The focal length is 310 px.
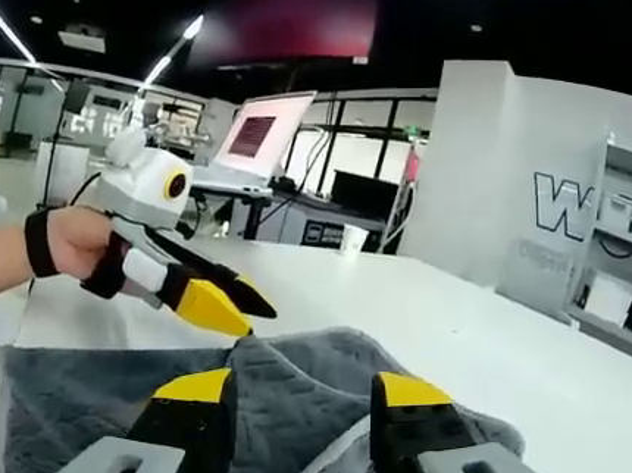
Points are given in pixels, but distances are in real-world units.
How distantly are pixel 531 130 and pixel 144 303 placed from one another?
119.37 inches

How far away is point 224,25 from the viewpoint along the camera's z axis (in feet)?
2.290

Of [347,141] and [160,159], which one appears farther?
[347,141]

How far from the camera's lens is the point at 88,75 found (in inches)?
163.96

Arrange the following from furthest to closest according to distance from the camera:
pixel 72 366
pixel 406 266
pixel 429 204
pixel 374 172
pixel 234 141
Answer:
pixel 374 172 > pixel 429 204 > pixel 406 266 > pixel 234 141 > pixel 72 366

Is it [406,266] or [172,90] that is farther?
[172,90]

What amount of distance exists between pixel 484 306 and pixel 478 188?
6.525 ft

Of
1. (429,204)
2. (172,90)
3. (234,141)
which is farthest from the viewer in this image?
(172,90)

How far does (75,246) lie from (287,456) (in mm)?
220

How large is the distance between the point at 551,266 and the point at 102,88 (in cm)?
725.4

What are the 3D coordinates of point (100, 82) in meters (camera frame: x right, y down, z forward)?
(-4.150, -3.025, 4.441)

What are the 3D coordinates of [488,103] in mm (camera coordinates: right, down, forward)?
(1572, -1183, 2306)

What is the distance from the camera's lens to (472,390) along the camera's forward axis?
30.1cm

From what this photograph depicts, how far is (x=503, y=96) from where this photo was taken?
219.4 cm

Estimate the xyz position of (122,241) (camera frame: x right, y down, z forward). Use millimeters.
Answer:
(-136, 4, 190)

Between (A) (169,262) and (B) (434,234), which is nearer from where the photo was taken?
(A) (169,262)

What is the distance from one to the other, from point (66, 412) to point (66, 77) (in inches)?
262.11

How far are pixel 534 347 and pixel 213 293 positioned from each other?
62.6 cm

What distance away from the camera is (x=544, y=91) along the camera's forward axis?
6.756 ft

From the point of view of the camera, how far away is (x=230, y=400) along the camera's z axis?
0.290 feet

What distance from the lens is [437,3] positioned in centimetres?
191.5

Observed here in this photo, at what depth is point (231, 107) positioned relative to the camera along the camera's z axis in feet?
16.307

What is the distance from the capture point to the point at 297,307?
42.0cm
